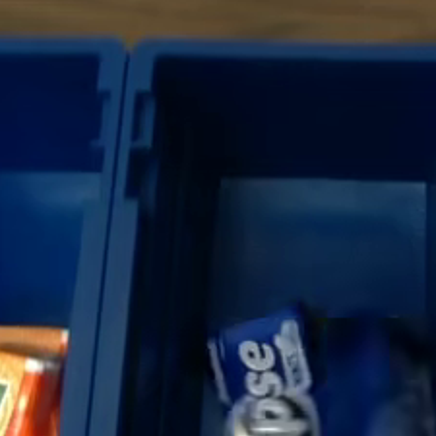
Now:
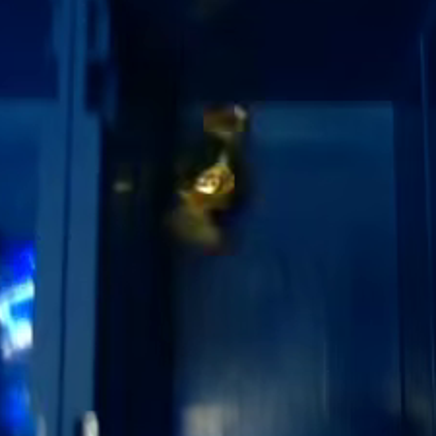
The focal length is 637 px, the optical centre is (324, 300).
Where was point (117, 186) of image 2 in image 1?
moved
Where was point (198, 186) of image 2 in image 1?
moved
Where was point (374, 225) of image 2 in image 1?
out of view
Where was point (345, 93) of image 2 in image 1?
out of view
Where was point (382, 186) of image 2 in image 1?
out of view
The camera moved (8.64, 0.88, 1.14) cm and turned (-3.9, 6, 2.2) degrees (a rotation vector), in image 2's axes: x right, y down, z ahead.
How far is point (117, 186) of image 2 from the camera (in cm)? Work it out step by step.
Match in image 1: it moved, so can't triangulate
Depth ≈ 15.8 cm
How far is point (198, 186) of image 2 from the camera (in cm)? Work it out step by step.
Match in image 1: it moved, so can't triangulate
Depth ≈ 22.0 cm
